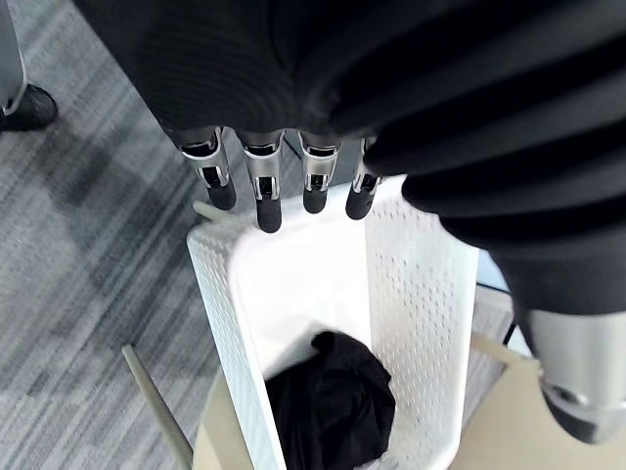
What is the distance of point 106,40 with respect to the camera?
2.54 inches

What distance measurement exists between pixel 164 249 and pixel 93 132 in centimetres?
24.3

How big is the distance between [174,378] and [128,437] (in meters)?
0.155

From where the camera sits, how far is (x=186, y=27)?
60mm

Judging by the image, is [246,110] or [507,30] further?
[246,110]

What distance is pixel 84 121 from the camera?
50.5cm

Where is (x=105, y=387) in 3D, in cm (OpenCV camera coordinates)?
(-45.7, 30.2, 62.8)

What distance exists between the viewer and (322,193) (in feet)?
0.538

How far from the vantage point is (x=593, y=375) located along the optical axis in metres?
0.088

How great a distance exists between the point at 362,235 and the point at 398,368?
0.222 m

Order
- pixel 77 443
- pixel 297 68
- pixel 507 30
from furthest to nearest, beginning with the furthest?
pixel 77 443, pixel 297 68, pixel 507 30

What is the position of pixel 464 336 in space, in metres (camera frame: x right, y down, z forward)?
(0.174, 0.112, 0.361)

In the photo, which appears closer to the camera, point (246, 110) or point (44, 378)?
point (246, 110)

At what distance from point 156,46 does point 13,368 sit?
0.744 meters

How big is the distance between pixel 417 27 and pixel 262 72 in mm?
38

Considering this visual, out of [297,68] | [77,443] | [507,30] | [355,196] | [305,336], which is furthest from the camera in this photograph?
[77,443]

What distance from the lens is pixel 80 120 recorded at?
501 millimetres

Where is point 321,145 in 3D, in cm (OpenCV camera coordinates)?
(0.0, -3.8, 11.4)

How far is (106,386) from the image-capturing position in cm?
62.9

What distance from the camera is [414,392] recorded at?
0.452m

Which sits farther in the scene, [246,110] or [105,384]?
[105,384]

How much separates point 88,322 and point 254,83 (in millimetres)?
697

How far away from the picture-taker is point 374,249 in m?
0.422
